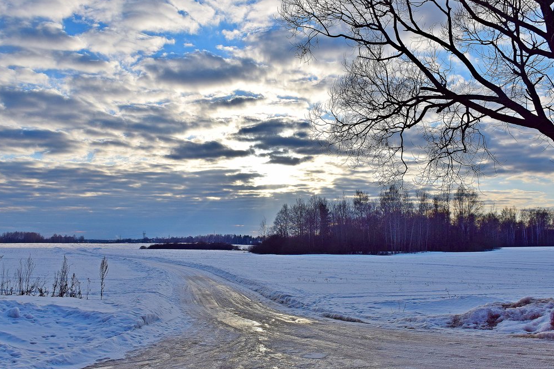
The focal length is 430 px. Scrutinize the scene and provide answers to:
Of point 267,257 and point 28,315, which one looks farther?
point 267,257

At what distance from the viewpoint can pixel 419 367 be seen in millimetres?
7322

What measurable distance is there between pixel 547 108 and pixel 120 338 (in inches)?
398

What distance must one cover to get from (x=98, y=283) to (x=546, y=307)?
70.2 ft

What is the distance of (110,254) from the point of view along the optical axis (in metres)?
67.6

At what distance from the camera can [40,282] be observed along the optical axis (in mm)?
24102

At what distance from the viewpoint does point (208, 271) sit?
34529 mm

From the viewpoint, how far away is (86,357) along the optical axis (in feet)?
27.8

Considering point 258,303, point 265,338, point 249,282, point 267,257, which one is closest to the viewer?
point 265,338

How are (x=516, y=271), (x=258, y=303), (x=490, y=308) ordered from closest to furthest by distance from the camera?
(x=490, y=308)
(x=258, y=303)
(x=516, y=271)

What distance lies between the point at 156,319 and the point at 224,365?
19.8ft

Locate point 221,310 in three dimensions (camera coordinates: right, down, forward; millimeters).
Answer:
(-1940, 4417, 14835)

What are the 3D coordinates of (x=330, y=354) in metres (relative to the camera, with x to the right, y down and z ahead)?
(1.06, 3.39, 8.44)

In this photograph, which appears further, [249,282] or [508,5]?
[249,282]

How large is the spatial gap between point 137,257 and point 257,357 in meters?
53.5

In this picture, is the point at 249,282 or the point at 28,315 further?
the point at 249,282

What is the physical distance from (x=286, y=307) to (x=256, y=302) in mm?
1445

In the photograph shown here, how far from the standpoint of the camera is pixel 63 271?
57.4 feet

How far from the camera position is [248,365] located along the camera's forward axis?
7.63 metres

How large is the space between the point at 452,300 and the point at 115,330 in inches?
477

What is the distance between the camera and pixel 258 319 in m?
13.1

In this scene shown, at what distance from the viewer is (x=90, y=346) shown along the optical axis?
913 centimetres

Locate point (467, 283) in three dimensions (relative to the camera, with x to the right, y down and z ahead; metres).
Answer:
(10.87, 5.68, 24.25)
